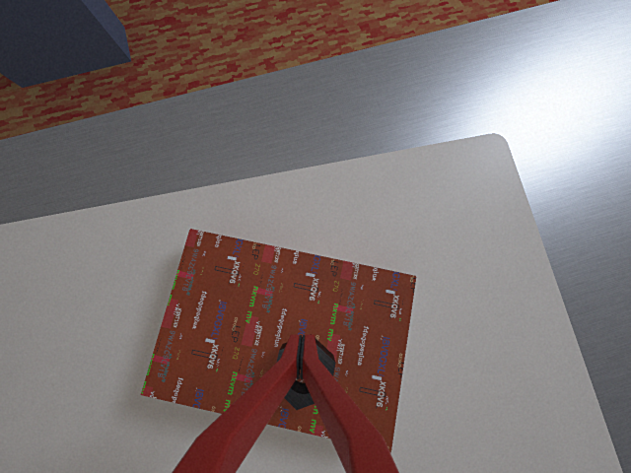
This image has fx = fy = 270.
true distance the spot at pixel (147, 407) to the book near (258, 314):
127 millimeters
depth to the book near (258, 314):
204 millimeters
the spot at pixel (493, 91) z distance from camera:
276 millimeters
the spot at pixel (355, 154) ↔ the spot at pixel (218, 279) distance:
169 millimeters
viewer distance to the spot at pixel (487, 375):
228 millimeters
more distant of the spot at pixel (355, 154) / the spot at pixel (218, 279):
The spot at pixel (355, 154)
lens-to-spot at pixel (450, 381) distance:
228 millimeters
